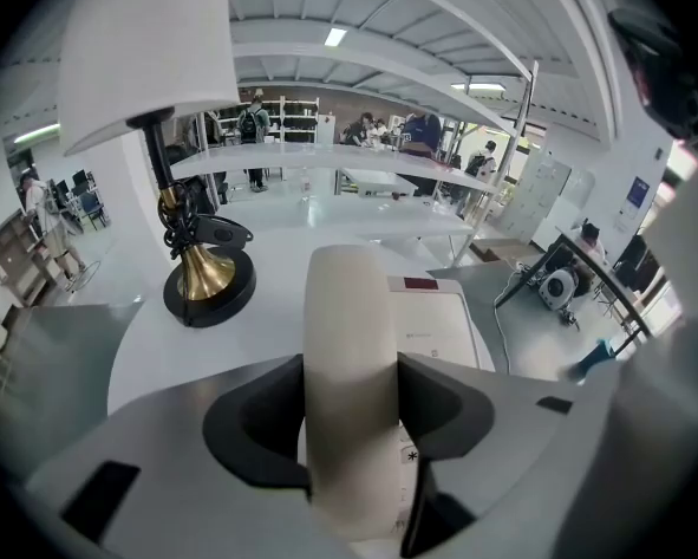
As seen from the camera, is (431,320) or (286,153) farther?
(286,153)

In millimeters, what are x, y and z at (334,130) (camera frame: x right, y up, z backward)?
(-412, 4381, -4260)

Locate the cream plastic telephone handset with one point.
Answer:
[350,324]

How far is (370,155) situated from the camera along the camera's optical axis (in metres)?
0.82

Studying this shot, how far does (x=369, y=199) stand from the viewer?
136.8cm

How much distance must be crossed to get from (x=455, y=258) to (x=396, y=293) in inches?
65.20

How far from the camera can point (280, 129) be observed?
3869 mm

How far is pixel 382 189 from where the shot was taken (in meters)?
1.34

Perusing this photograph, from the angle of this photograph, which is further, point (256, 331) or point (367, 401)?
point (256, 331)

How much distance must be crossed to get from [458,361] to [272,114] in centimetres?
609.7

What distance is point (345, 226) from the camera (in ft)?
3.35

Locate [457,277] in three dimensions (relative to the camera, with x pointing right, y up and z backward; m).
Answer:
(0.926, 0.014, -1.382)

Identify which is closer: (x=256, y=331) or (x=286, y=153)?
(x=256, y=331)

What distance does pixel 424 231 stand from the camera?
3.621 ft

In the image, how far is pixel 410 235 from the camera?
3.596 feet

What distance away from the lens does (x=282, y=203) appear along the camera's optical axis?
1169mm

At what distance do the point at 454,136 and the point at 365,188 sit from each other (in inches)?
38.25

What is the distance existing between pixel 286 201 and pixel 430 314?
4.329 ft
